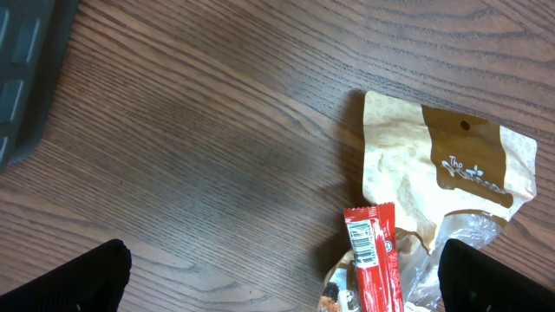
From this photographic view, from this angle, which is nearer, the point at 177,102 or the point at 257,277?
the point at 177,102

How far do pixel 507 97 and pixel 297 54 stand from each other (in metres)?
0.169

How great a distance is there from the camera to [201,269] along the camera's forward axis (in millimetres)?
242

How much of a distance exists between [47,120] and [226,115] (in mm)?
135

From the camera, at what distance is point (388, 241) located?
0.626 feet

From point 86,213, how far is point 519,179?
0.335m

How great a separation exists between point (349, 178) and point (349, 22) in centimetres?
11.7

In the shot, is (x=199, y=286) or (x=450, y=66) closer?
(x=450, y=66)

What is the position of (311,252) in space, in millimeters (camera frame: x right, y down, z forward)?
(28, 82, 242)

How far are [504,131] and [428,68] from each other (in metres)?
0.076

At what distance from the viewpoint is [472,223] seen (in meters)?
0.196

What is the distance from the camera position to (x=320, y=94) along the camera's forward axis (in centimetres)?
21.2

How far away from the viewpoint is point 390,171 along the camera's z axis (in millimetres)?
187

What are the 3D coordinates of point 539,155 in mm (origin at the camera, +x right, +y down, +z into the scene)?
(215, -1, 230)

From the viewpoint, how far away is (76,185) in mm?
222

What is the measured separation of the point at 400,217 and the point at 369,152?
0.049 metres

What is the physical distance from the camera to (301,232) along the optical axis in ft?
0.778

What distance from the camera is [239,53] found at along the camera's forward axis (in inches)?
8.02

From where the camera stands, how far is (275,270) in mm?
245

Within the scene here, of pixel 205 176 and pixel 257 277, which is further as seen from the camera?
pixel 257 277

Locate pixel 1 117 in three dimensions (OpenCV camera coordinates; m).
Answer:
(-0.153, -0.022, 0.154)
